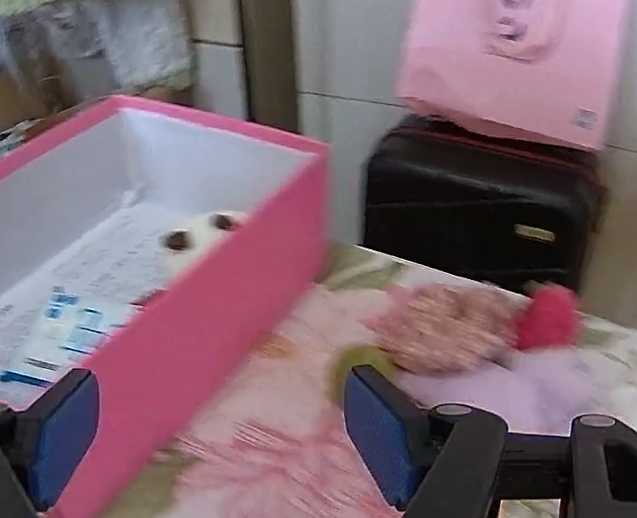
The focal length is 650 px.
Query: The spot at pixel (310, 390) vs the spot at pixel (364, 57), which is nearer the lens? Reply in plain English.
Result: It looks like the spot at pixel (310, 390) is nearer.
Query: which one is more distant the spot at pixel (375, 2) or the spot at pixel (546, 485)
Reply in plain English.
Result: The spot at pixel (375, 2) is farther.
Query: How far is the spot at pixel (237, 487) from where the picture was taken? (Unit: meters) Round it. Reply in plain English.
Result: About 0.36 meters from the camera.
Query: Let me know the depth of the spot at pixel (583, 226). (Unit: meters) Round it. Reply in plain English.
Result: It's 0.88 meters away.
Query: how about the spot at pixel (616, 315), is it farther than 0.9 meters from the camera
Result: Yes.
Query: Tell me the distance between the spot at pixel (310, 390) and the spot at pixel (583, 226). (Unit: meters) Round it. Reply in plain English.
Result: 0.61 meters
